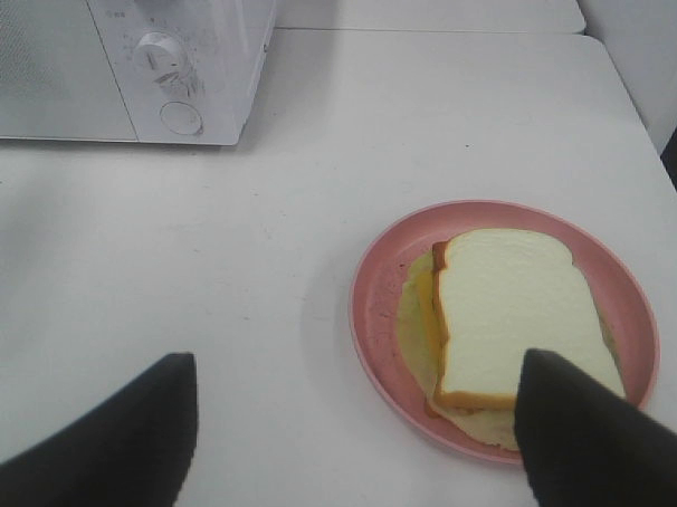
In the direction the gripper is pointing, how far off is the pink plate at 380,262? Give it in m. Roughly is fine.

0.30

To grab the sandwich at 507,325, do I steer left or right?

right

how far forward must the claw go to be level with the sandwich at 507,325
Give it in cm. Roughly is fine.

21

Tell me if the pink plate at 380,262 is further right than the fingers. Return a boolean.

true

